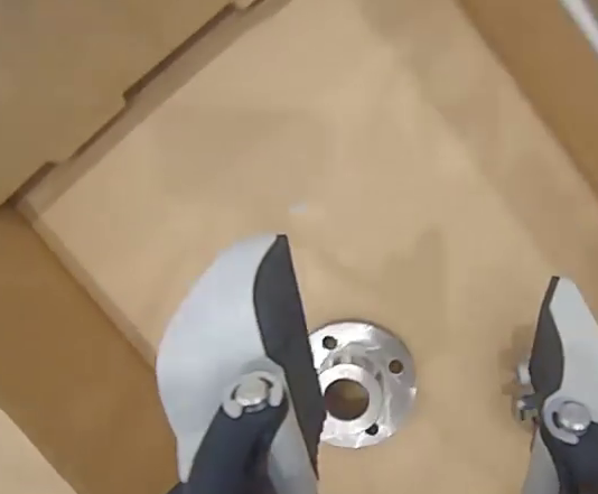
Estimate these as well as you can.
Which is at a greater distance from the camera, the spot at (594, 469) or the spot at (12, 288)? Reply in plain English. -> The spot at (12, 288) lies farther out.
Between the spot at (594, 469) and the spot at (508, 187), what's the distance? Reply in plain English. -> That's roughly 15.5 centimetres.
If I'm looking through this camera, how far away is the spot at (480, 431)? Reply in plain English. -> About 22.7 centimetres from the camera.
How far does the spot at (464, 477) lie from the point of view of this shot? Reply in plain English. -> Approximately 23.1 centimetres.
